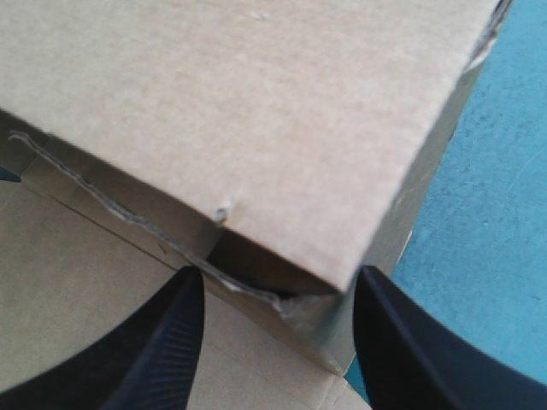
camera depth of the point at column 15, row 305	299 millimeters
which nearer the point at column 485, row 76 vs the point at column 489, row 369	the point at column 489, row 369
the point at column 397, row 362 distance to camera	86 millimeters
